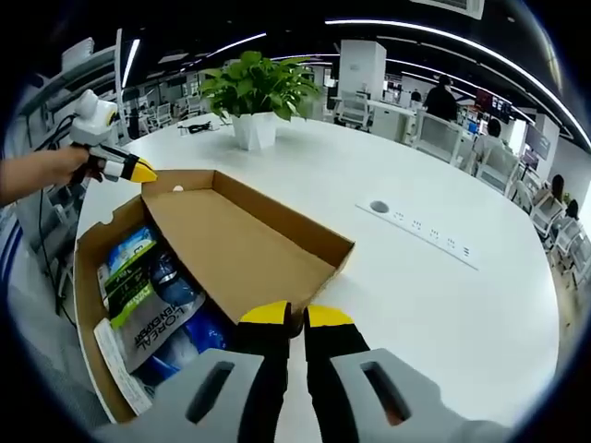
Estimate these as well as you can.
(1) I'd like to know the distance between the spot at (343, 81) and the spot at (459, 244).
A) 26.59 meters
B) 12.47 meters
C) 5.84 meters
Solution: C)
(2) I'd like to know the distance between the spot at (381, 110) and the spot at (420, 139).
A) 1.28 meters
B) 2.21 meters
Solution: A)
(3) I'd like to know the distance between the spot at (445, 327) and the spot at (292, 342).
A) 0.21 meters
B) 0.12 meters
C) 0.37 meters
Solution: A)
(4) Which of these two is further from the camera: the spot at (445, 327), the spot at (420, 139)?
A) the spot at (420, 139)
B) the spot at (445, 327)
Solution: A)
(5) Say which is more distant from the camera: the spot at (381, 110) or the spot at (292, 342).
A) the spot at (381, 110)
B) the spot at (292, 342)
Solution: A)
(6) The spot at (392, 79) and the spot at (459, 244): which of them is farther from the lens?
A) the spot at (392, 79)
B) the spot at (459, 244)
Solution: A)
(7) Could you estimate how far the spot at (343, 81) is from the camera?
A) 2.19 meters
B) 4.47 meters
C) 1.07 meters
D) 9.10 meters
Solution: B)
